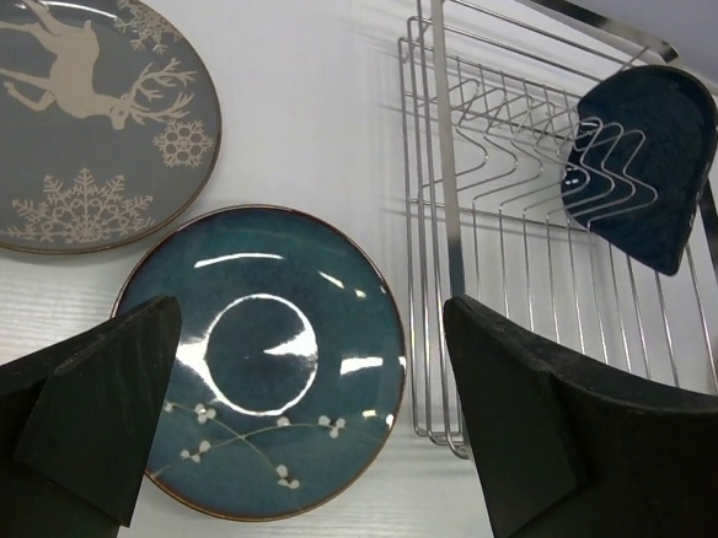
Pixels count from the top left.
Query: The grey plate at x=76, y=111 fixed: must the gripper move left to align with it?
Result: yep
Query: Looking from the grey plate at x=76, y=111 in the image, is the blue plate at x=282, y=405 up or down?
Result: down
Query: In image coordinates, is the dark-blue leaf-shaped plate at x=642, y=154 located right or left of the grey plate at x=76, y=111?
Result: right
